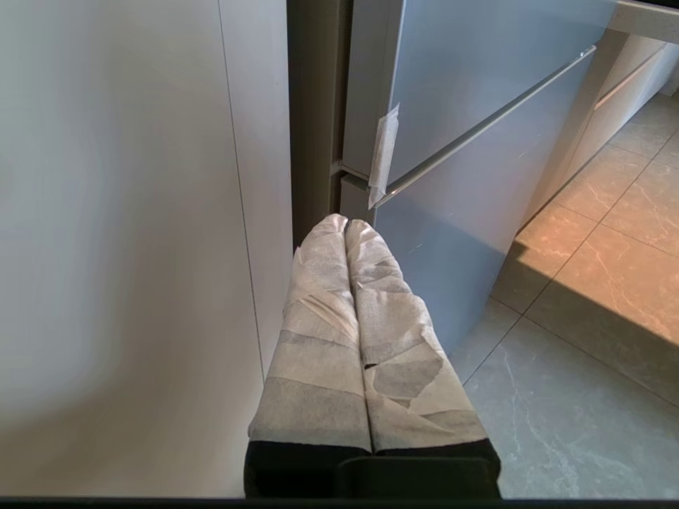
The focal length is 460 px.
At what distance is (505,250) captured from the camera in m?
1.06

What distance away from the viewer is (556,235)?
63.02 inches

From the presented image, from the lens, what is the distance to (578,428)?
113.9cm

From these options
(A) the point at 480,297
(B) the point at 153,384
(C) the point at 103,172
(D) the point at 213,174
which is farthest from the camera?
(A) the point at 480,297

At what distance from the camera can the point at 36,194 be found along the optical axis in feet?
0.91

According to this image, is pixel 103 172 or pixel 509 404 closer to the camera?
pixel 103 172

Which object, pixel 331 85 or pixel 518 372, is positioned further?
pixel 518 372

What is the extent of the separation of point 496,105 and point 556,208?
4.075 feet

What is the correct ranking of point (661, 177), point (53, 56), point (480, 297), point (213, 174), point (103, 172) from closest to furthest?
point (53, 56), point (103, 172), point (213, 174), point (480, 297), point (661, 177)

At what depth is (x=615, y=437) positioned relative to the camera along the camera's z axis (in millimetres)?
1133

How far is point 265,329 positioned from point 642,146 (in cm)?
200.1

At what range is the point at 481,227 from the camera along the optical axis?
2.650 feet

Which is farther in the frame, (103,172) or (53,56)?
(103,172)

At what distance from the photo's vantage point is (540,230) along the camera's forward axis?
1.61 m

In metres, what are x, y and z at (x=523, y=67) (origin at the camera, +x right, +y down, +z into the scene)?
(0.219, -0.227, 0.584)

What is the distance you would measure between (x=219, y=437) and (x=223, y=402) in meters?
0.08

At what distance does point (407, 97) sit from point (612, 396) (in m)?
1.12

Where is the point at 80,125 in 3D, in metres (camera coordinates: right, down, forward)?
(-0.162, -0.081, 0.277)

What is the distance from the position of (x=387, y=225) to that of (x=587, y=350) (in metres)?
1.04

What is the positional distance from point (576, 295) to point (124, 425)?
1328mm

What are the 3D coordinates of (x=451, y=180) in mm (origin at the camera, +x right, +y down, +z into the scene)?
(134, -91, 585)

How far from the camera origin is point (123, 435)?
473 millimetres

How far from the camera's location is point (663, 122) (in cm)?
213.2
